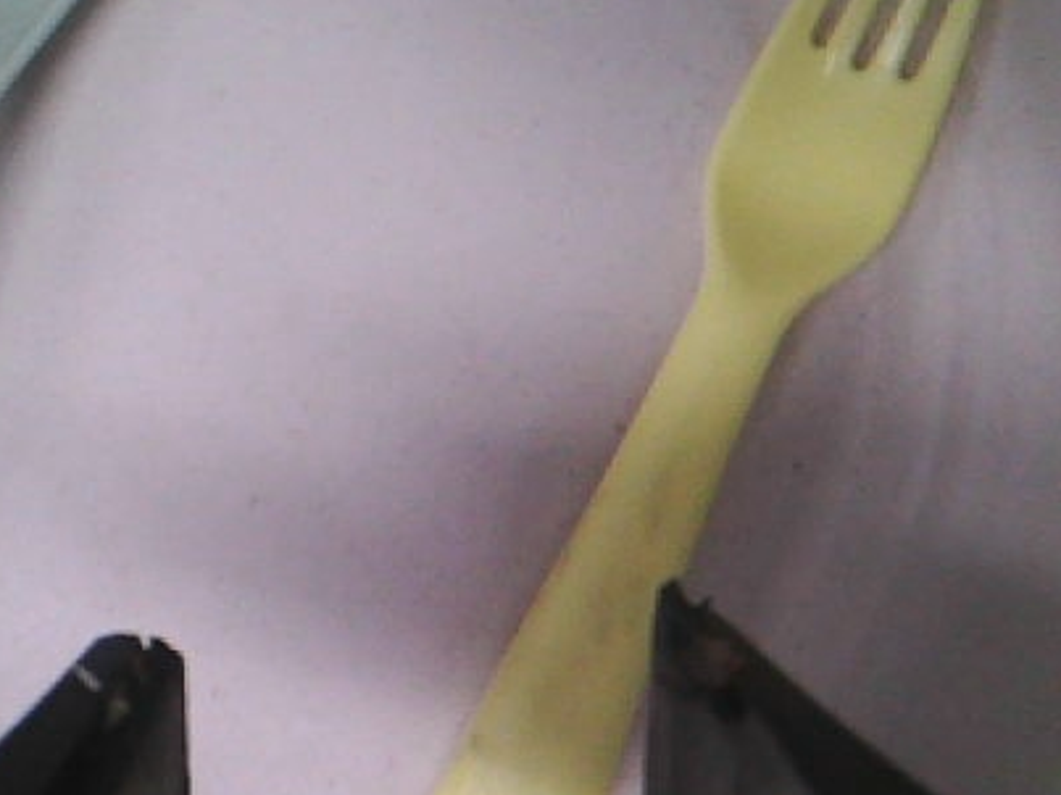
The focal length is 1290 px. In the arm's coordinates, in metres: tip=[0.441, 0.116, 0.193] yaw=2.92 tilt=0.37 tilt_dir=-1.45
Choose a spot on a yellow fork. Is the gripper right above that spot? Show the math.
Yellow fork: at (833, 122)
Spot straight below the gripper: (474, 583)
Error right in the picture ~ 0.049 m
Error up in the picture ~ 0.062 m
Picture right, in the arm's axes = (cos(yaw), sin(yaw)) = (cos(2.92), sin(2.92)) = (-0.976, 0.220)
Picture up, in the arm's axes = (-sin(yaw), cos(yaw)) = (-0.220, -0.976)
Move = error right * picture right + error up * picture up = 0.049 * (-0.976, 0.220) + 0.062 * (-0.220, -0.976) = (-0.061, -0.050) m
Goal = tip + move = (0.441, 0.116) + (-0.061, -0.050) = (0.380, 0.066) m
Distance to move = sqrt((-0.061)**2 + (-0.050)**2) = 0.079 m
Lined up (within 0.02 m)? 0.079 >= 0.02, so no
